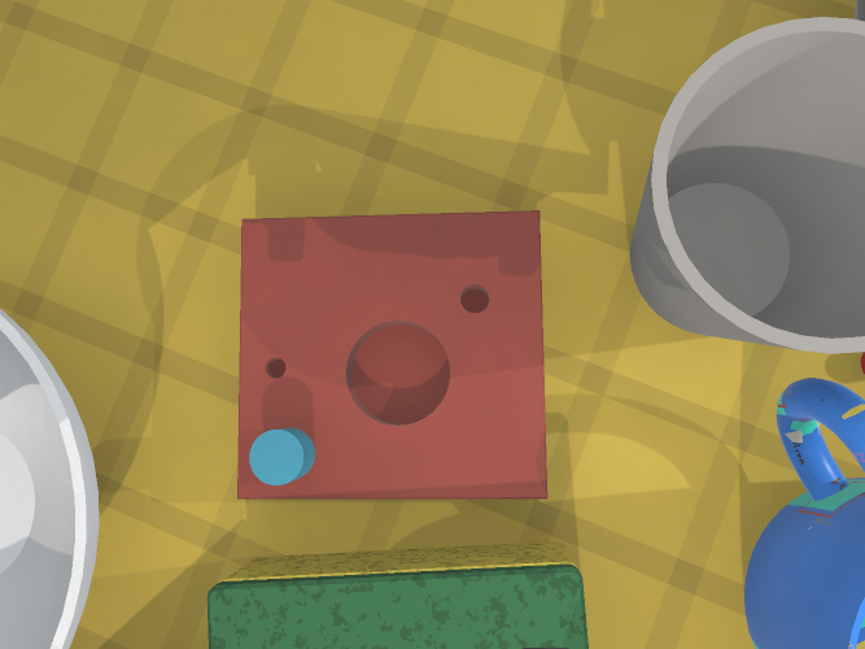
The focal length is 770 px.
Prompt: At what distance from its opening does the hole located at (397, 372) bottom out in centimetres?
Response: 1

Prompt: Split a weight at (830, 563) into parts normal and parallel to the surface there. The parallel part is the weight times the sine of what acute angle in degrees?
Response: 88

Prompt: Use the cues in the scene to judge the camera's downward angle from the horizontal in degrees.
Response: 83

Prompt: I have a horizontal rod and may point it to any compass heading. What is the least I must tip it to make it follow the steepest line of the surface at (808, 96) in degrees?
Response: 82

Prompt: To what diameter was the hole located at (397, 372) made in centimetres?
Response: 3

